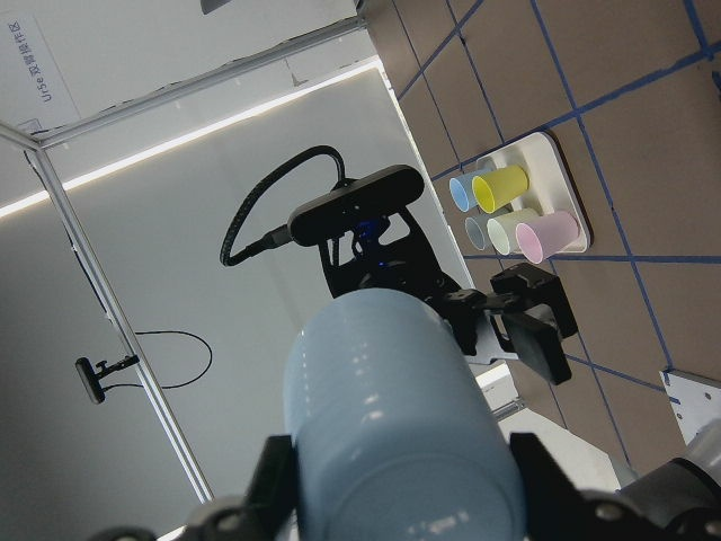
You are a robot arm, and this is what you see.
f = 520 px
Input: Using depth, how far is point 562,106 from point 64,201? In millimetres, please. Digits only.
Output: 1201
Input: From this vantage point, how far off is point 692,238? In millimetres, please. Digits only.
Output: 672
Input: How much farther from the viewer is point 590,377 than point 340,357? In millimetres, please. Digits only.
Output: 933
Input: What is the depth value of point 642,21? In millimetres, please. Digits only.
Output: 601
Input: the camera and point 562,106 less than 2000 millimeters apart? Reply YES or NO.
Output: YES
